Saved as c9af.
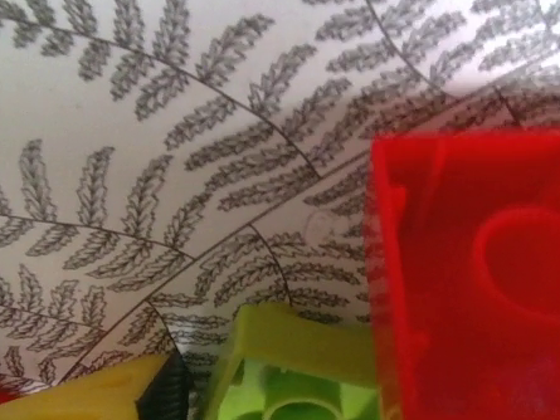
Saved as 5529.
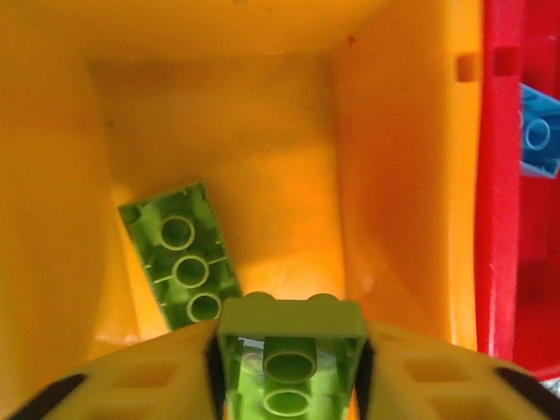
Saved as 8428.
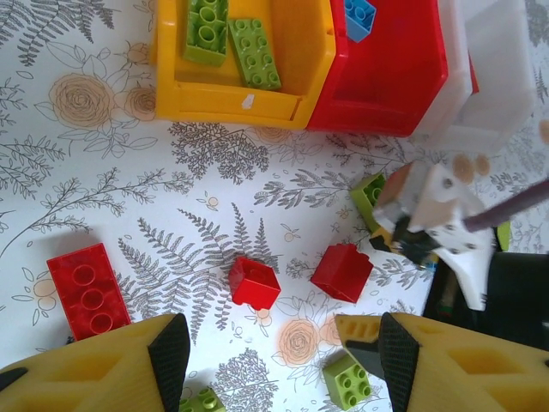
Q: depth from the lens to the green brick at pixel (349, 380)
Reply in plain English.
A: The depth is 28.1 cm.
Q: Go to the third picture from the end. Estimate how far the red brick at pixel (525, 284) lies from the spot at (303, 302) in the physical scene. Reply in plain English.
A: About 3.9 cm apart.
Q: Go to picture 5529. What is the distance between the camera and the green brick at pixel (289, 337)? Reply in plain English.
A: Looks like 7.5 cm.
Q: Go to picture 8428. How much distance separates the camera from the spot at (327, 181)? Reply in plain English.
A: Looks like 31.9 cm.
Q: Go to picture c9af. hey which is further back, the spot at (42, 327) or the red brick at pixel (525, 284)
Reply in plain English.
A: The spot at (42, 327) is further away.
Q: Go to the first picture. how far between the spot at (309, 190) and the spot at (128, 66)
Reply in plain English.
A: Roughly 2.9 cm in a straight line.
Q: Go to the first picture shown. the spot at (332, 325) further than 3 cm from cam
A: yes
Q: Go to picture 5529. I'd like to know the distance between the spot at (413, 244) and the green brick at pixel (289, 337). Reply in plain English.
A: approx 5.1 cm
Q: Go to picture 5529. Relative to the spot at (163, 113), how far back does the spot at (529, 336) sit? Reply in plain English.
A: Just about 4.2 cm.
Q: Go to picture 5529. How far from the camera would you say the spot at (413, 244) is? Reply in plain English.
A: Its depth is about 10.4 cm.
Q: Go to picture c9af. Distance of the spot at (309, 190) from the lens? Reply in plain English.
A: The camera is 7.0 cm from the spot at (309, 190).
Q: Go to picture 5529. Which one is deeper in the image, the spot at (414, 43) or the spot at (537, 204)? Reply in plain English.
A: The more distant is the spot at (537, 204).
